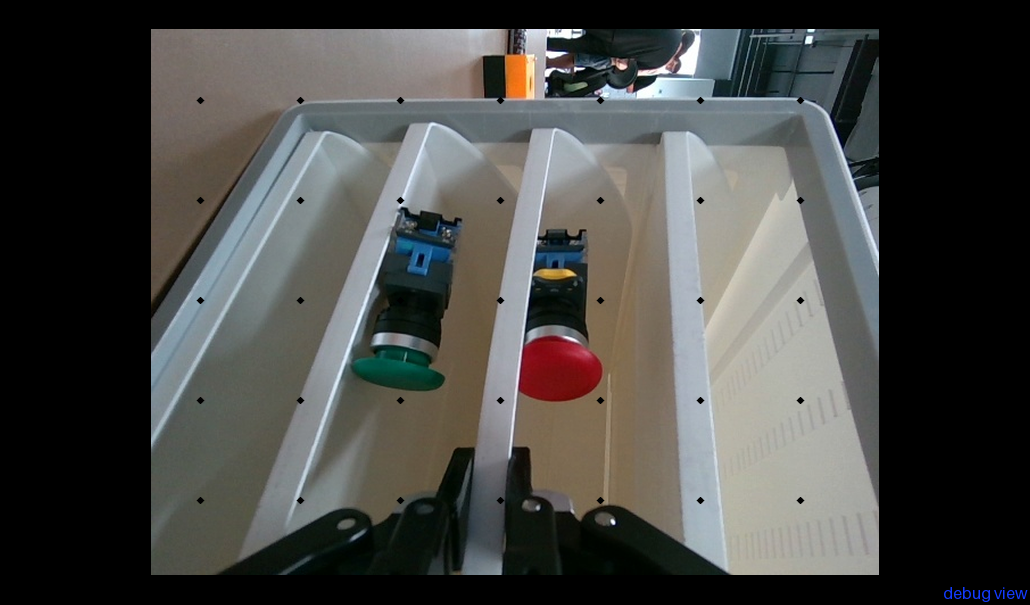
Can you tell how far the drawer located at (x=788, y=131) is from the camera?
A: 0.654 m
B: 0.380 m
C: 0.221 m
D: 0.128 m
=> C
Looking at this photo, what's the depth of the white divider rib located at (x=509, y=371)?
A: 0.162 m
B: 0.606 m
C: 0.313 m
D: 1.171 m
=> A
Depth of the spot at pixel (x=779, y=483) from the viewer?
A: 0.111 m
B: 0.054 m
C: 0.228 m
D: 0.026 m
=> C
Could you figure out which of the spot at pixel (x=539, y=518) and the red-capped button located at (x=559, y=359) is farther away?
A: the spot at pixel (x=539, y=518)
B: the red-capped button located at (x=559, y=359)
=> B
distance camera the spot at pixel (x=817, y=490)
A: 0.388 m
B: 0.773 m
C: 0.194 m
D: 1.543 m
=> C
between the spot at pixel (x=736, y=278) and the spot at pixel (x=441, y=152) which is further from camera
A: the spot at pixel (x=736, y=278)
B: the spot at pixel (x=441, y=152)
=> A
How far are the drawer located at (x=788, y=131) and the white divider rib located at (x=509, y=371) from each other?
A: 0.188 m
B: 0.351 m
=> A
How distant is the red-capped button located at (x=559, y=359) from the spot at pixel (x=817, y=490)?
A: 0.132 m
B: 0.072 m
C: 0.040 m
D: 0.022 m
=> A
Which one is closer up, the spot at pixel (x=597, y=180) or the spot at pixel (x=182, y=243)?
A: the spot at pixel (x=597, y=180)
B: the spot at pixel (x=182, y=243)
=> B
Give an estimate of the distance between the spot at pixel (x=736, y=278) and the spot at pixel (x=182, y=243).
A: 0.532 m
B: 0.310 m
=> B
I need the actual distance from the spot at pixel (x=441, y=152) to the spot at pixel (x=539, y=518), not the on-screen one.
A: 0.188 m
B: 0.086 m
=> A
